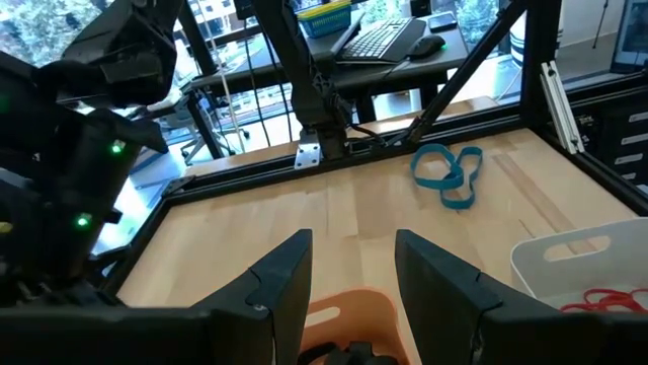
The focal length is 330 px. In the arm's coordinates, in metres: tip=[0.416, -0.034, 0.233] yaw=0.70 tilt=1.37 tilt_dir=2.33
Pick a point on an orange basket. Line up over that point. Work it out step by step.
Orange basket: at (360, 308)
Where the gripper would land: below the picture
Offset right in the picture ≈ -0.027 m
Offset up in the picture ≈ 0.111 m
Picture right, in the arm's axes = (cos(yaw), sin(yaw)) = (cos(0.70), sin(0.70)) = (0.765, 0.644)
Picture up, in the arm's axes = (-sin(yaw), cos(yaw)) = (-0.644, 0.765)
Move = offset right · picture right + offset up · picture up = -0.027 · (0.765, 0.644) + 0.111 · (-0.644, 0.765) = (-0.092, 0.068) m
New position = tip + move = (0.416, -0.034) + (-0.092, 0.068) = (0.324, 0.034) m
Distance to move = √((-0.092)² + 0.068²) = 0.114 m
Lined up before moving (within 0.02 m)? 0.114 ≥ 0.02, so no
